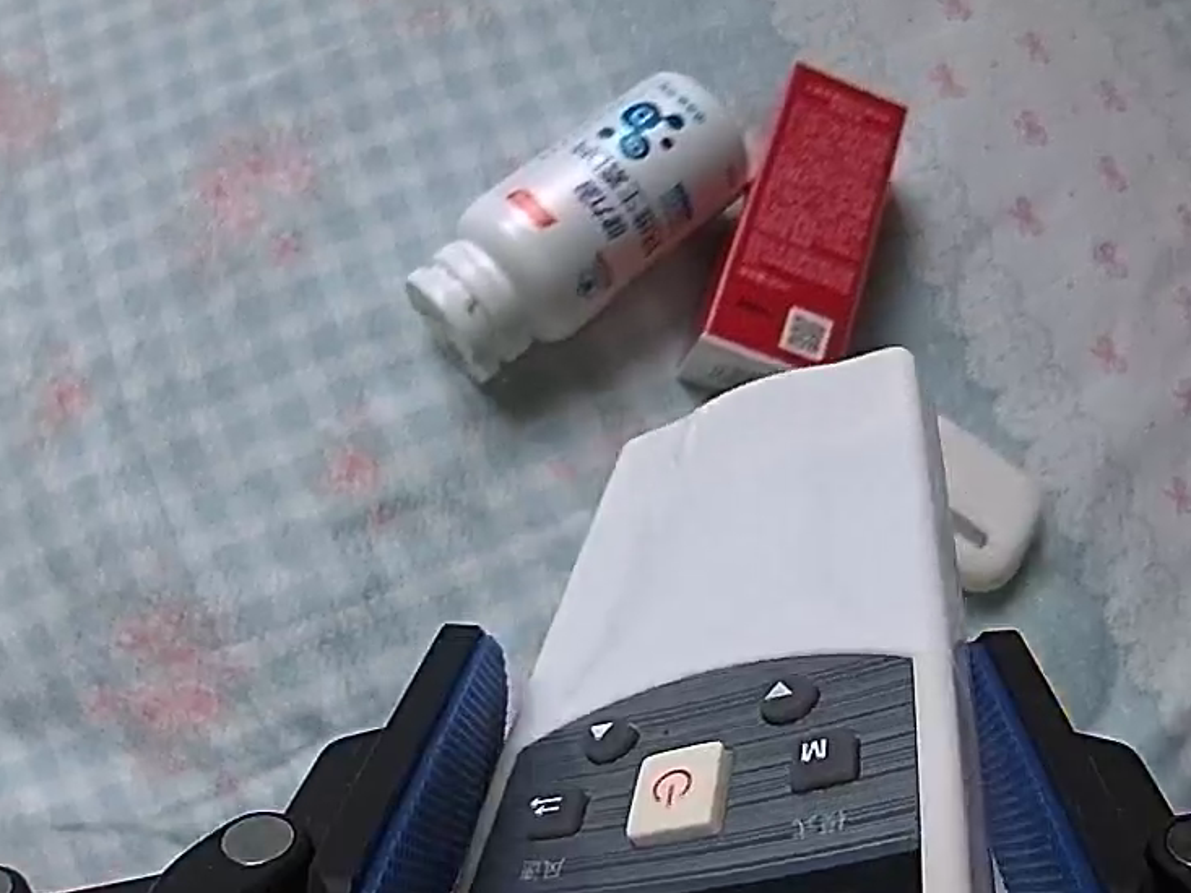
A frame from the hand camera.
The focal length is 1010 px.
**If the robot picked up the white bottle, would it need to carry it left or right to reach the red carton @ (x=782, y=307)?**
right

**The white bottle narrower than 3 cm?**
no

